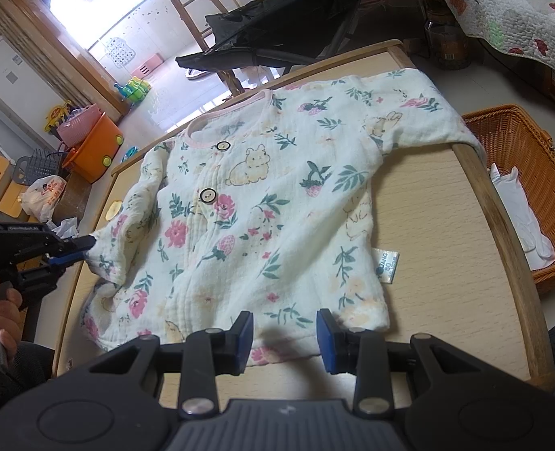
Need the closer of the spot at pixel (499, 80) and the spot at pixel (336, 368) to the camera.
The spot at pixel (336, 368)
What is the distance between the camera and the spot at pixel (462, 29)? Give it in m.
0.720 metres
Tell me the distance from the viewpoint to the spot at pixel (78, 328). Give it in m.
0.296 metres
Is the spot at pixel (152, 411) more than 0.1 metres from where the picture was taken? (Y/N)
N
